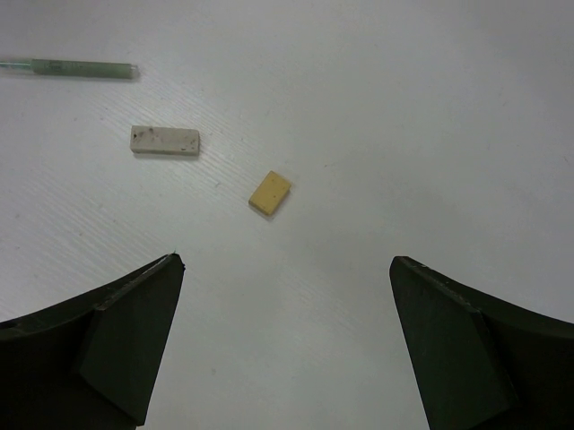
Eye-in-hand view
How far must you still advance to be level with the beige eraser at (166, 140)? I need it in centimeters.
Approx. 15.0 centimeters
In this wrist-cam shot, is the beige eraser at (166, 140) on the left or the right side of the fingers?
Left
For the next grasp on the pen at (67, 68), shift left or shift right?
Left
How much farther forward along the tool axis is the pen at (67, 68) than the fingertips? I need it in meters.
Approx. 0.200 meters
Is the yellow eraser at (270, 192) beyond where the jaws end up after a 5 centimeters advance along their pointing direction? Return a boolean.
True
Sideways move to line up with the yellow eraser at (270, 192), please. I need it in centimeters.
Left 1.2 centimeters
